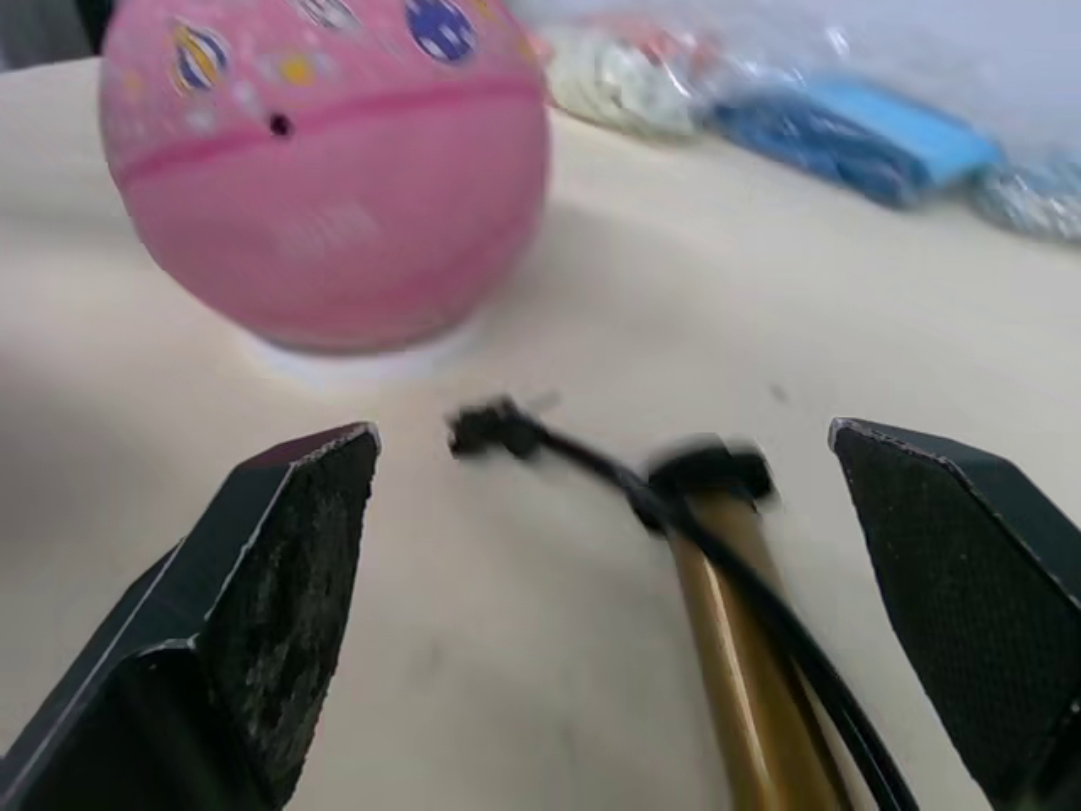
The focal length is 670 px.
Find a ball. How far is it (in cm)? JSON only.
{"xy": [328, 164], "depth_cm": 21.1}
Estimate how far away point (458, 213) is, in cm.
23.7
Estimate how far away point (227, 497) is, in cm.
7.0
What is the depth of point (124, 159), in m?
0.22
